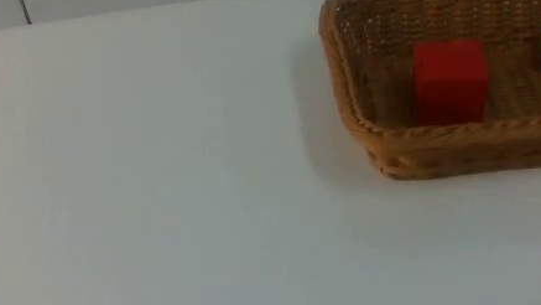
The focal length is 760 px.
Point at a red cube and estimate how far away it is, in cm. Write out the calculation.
Position in the image: (451, 70)
Endpoints: (415, 84), (488, 80)
Size in the image = √((488 − 415)² + (84 − 80)²) = 73 px
True size ≈ 5.2 cm
Distance = focal length × true size ÷ size in the image = 760 × 5.2 ÷ 73 = 54.1 cm
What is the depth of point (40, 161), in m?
0.601
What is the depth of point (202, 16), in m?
0.732
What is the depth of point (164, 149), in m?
0.606
